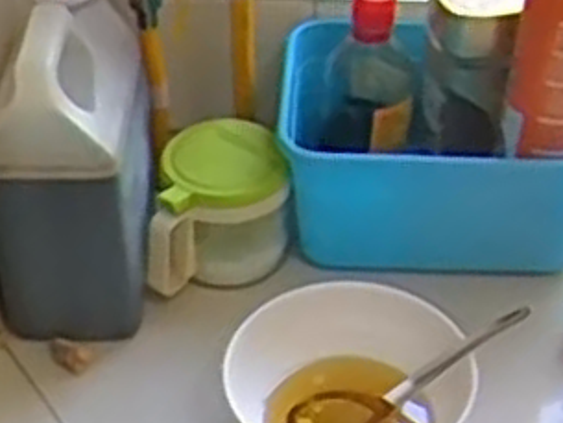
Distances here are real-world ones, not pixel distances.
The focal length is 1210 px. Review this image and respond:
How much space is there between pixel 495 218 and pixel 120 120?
0.279 meters

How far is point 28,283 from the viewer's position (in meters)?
0.810

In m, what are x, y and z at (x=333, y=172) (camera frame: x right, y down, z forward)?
(0.036, -0.027, 0.835)

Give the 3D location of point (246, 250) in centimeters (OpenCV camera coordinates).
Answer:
(-2.5, 2.8, 86.2)

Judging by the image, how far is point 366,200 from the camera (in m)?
0.867

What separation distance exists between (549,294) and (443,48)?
0.197 m

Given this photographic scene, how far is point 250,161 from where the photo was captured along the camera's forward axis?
2.769 ft

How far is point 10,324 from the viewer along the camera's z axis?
83.0 cm

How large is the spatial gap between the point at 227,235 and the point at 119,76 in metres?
0.134

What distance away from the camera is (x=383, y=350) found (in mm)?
765

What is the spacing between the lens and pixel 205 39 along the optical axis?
2.898 feet

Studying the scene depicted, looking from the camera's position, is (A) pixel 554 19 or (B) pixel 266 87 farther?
(B) pixel 266 87

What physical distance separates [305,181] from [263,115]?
89 mm

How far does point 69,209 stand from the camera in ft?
2.519

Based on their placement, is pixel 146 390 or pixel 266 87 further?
pixel 266 87

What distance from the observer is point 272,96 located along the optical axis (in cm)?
91.3

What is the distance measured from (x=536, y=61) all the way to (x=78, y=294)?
341 millimetres

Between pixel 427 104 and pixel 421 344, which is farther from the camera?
pixel 427 104

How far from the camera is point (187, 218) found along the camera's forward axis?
0.827 metres

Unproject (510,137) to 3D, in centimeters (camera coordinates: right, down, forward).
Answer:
(15.8, -5.1, 83.5)

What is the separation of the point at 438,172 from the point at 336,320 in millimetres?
140
